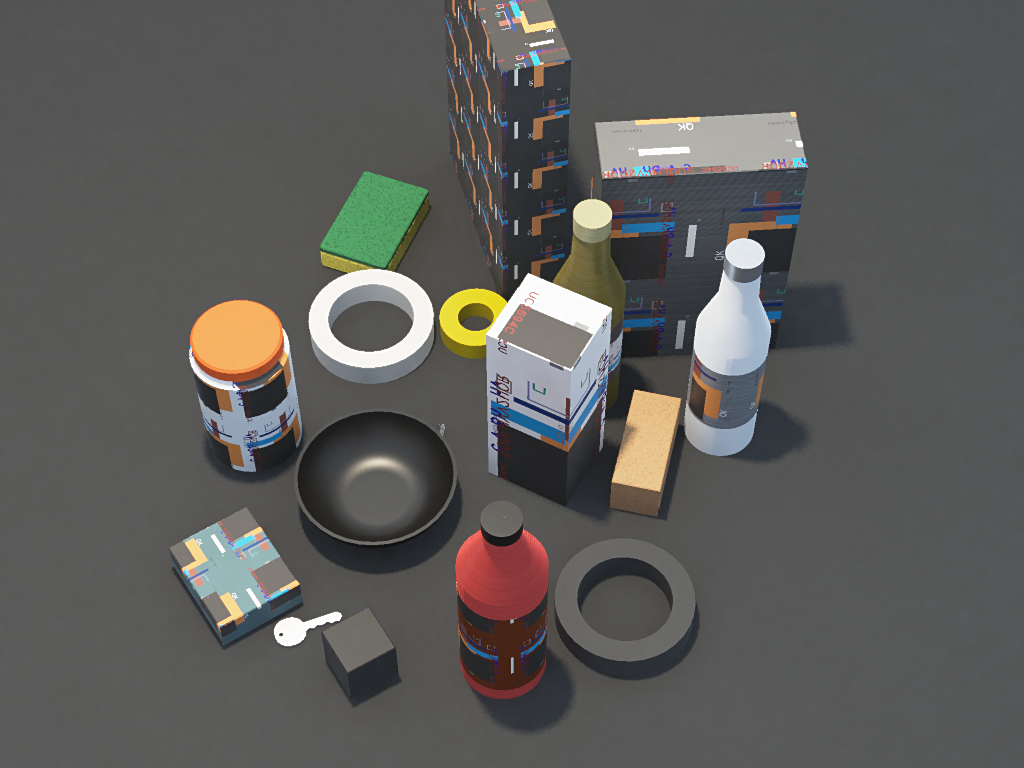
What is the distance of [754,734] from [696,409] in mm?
277

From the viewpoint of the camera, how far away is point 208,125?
184.7 centimetres

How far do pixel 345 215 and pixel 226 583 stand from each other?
0.395 metres

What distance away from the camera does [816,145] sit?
1.831 meters

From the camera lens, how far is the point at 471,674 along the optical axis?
4.834ft

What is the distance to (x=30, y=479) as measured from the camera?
5.268 feet

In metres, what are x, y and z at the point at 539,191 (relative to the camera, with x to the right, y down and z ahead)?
(0.023, -0.161, 1.597)

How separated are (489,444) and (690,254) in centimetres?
22.8

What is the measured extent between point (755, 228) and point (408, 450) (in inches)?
13.52

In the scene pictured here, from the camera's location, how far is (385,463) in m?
1.610

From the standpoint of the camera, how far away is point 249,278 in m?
1.734

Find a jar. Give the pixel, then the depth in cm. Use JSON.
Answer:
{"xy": [246, 385], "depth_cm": 150.9}

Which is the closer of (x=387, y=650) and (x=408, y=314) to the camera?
(x=387, y=650)

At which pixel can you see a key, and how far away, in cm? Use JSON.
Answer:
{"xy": [299, 628], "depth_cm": 151.9}

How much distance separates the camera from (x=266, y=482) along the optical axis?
1.604m

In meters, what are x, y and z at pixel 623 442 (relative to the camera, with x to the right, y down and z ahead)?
(0.092, 0.048, 1.579)

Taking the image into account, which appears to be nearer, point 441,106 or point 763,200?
point 763,200

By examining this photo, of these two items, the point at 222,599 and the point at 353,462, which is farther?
the point at 353,462

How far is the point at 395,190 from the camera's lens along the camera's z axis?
176.2 cm
